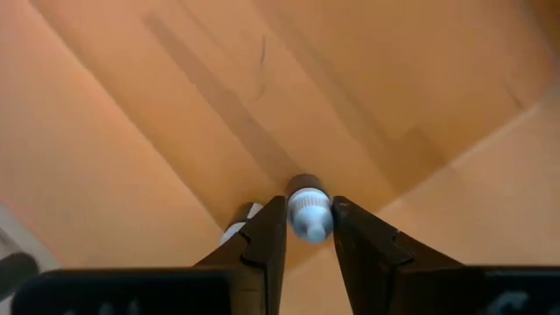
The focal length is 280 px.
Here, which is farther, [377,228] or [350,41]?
[350,41]

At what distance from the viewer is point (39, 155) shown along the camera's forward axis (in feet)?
0.477

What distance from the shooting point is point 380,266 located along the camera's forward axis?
0.063m

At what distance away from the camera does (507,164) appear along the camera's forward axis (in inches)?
5.09

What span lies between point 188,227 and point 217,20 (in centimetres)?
10.2

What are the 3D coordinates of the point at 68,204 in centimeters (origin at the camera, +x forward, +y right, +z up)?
(14.9, -11.4, -2.5)

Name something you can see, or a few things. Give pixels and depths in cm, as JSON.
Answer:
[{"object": "small bottle", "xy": [308, 213], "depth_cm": 9.7}]

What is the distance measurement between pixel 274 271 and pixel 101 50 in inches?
5.11

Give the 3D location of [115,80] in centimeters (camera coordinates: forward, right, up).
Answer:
(13.4, -8.0, 3.7)

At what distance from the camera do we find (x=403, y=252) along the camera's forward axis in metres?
0.062

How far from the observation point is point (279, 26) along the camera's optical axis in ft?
0.409

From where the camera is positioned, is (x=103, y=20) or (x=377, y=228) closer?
(x=377, y=228)

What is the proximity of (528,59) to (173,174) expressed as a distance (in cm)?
17.0

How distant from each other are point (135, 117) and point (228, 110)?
47 mm

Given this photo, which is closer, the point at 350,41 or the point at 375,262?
the point at 375,262

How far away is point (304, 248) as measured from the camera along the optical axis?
0.145 meters

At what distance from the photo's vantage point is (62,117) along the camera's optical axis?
0.141 meters

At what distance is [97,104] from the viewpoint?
13.8 centimetres
